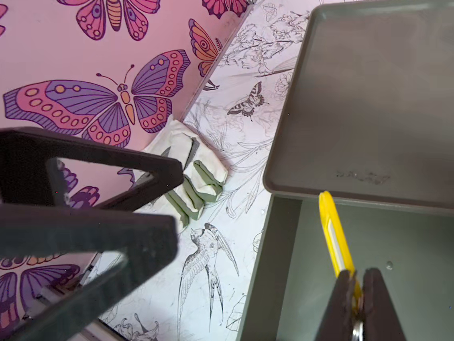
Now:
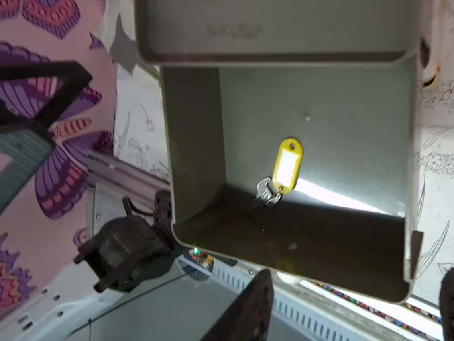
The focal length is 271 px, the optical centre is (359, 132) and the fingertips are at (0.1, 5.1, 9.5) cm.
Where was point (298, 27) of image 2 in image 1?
[423, 180]
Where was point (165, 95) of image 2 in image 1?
[266, 224]
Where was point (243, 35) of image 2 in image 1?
[370, 180]
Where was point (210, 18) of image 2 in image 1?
[340, 163]
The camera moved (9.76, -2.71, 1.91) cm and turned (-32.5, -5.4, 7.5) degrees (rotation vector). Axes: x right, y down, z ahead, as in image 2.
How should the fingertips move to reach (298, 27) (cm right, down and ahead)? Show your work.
Match in image 1: (423, 180)
Lens distortion: small
With the camera's turn undone = (423, 180) rotated by (32.5, 5.4, -7.5) degrees = (453, 7)
Parallax in x = 453 - 298 = 155 px
Pixels from centre = 453 - 359 = 94 px
Depth = (focal length * move right - pixels from centre * move ahead) / parallax = (271 * 9.76 - 94 * 1.91) / 155 = (2644.96 - 179.54) / 155 = 2465.42 / 155 = 15.9 cm
Right of the camera: about -3.5 cm
Down from the camera: about -5.7 cm
From the fingertips = (right, down, depth) - fingertips = (-3.5, -5.7, 15.9) - (0.1, 5.1, 9.5) = (-3.6, -10.8, 6.4) cm
Would closing now pinch that exact spot? no
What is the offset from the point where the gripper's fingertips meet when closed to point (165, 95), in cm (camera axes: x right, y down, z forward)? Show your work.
Match in image 1: (266, 224)
Lens distortion: small
With the camera's turn undone = (266, 224) rotated by (32.5, 5.4, -7.5) degrees = (299, 75)
Parallax in x = 299 - 165 = 134 px
Pixels from centre = 299 - 359 = -60 px
Depth = (focal length * move right - pixels from centre * move ahead) / parallax = (271 * 9.76 - (-60) * 1.91) / 134 = (2644.96 - (-114.6)) / 134 = 2759.56 / 134 = 20.6 cm
Right of the camera: about -14.8 cm
Down from the camera: about -2.6 cm
From the fingertips = (right, down, depth) - fingertips = (-14.8, -2.6, 20.6) - (0.1, 5.1, 9.5) = (-14.9, -7.7, 11.1) cm
Would closing now pinch that exact spot? no
